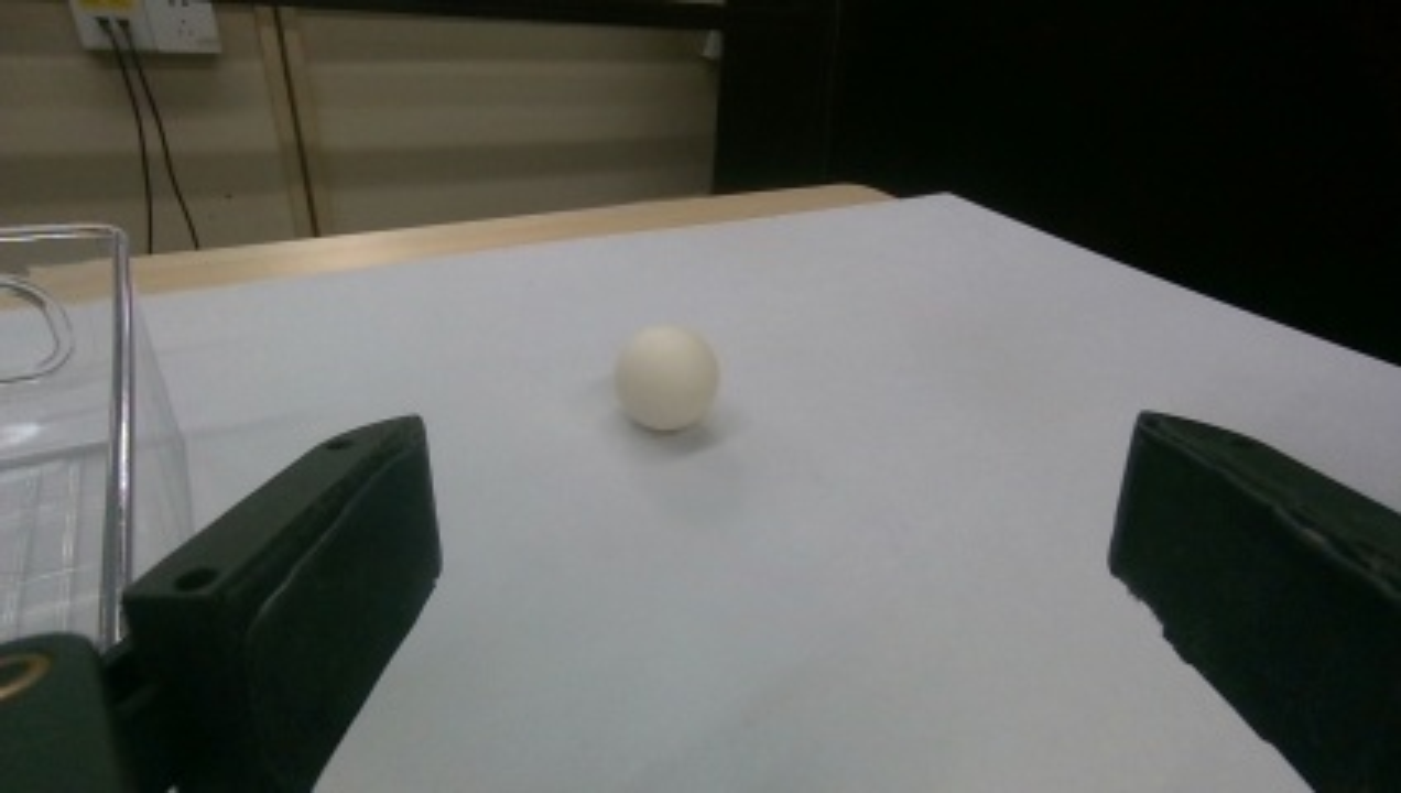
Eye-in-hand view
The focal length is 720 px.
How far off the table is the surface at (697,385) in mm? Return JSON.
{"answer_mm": 26}
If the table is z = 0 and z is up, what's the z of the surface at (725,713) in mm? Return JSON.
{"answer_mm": 0}
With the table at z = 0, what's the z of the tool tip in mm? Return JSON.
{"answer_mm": 100}
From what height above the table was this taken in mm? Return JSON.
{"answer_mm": 167}
